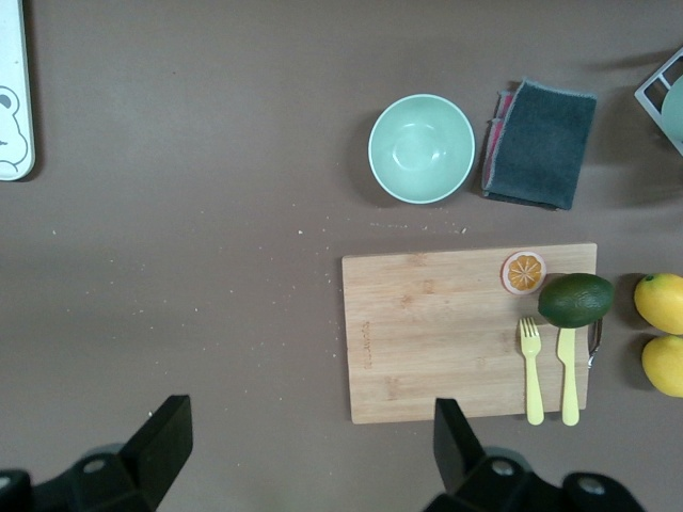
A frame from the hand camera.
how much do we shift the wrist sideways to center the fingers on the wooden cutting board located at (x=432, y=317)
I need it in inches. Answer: Roughly 5.1 inches to the right for the wooden cutting board located at (x=432, y=317).
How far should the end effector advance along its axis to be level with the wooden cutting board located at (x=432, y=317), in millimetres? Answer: Close to 372 millimetres.
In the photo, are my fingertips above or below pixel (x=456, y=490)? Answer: The fingertips appear above pixel (x=456, y=490) in the photo.
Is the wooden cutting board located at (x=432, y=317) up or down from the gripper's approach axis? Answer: For pointing at the wooden cutting board located at (x=432, y=317), the required vertical shift in the gripper's frame is down.
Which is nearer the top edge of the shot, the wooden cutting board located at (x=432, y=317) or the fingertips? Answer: The wooden cutting board located at (x=432, y=317) is closer to the top edge than the fingertips.
